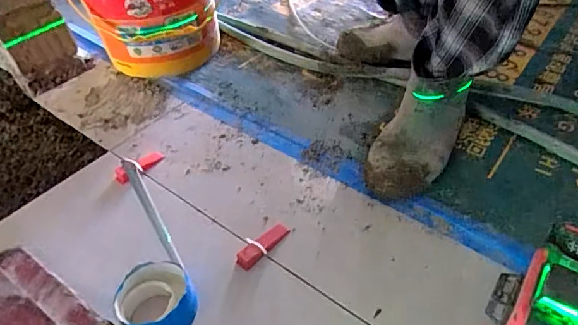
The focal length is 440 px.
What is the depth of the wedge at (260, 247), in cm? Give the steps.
Edge pixels: (238, 266), (282, 224)
Real span ≈ 7.4 cm
Span in pixels = √((282 − 238)² + (266 − 224)²) = 61 px
Depth = focal length × real span ÷ span in pixels = 440 × 7.4 ÷ 61 = 53.4 cm
